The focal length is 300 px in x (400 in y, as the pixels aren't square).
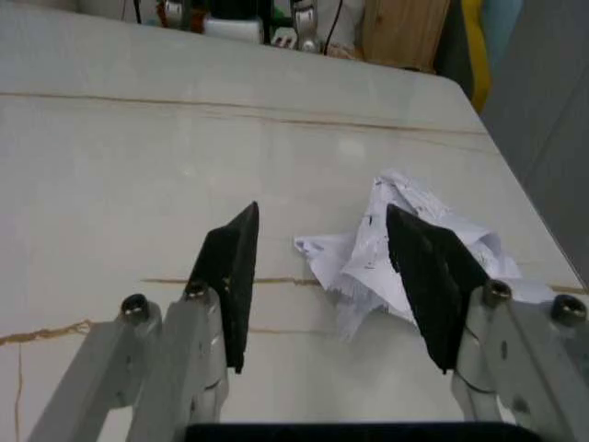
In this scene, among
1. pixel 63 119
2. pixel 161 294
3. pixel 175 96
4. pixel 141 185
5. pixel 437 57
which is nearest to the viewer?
pixel 161 294

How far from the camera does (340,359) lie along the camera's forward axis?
0.173 m

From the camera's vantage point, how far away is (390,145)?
0.339 meters

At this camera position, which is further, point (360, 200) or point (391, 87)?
point (391, 87)

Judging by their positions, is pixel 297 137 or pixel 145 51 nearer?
pixel 297 137

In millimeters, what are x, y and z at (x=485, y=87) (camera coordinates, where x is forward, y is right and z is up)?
(1347, 880, 448)

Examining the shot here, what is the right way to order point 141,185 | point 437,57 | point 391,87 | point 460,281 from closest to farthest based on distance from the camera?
point 460,281 < point 141,185 < point 391,87 < point 437,57

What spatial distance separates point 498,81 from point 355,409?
137.2 centimetres

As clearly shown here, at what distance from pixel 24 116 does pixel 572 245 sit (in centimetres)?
113.0

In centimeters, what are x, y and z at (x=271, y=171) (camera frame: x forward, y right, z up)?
(28.5, -2.0, 3.4)

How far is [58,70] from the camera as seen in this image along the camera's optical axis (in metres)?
0.383

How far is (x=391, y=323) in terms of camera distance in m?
0.192

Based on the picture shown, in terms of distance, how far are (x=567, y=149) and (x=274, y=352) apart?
104.0 cm

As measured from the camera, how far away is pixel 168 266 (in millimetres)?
203

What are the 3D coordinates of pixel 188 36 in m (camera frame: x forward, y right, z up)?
(0.523, -0.185, 0.242)

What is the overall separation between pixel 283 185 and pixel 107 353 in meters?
0.212

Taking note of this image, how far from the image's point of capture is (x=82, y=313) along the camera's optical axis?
0.573 feet

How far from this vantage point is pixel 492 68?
146.4 cm

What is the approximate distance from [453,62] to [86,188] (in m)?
1.807

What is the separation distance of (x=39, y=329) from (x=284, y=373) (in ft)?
0.462

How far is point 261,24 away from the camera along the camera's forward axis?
63.7 cm

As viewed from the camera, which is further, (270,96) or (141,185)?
(270,96)

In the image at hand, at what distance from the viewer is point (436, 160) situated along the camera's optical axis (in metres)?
0.329
